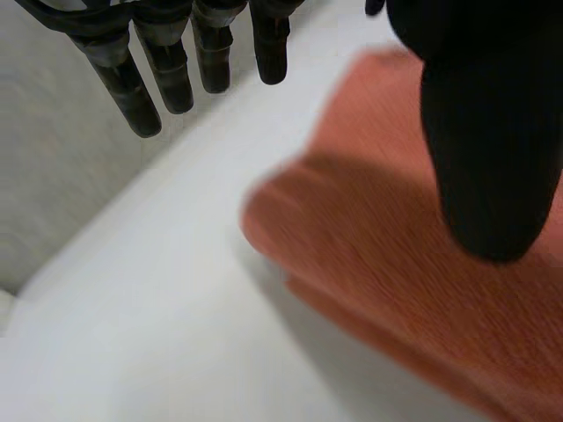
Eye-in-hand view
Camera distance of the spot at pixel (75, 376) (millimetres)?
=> Its depth is about 305 millimetres.
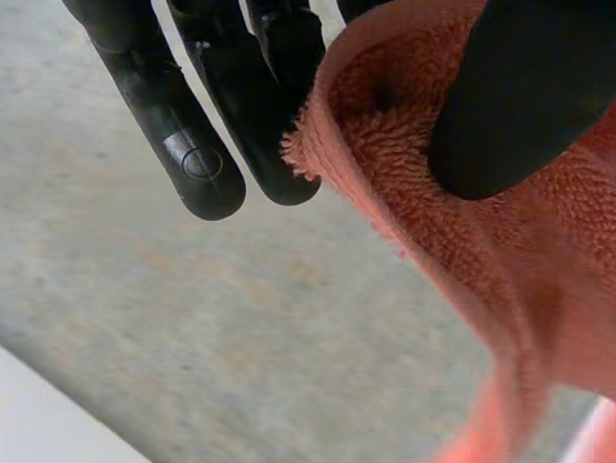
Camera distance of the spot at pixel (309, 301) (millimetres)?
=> Its depth is about 684 millimetres.
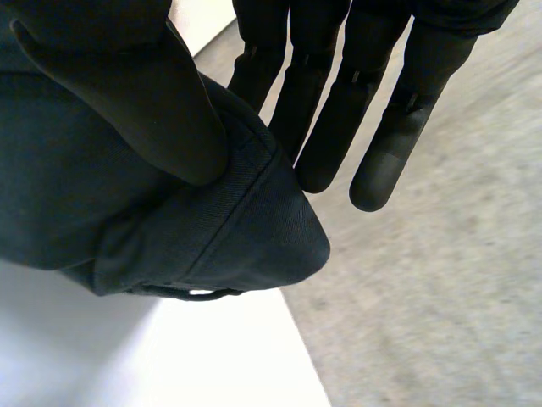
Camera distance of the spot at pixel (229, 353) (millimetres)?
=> Its depth is about 484 millimetres.
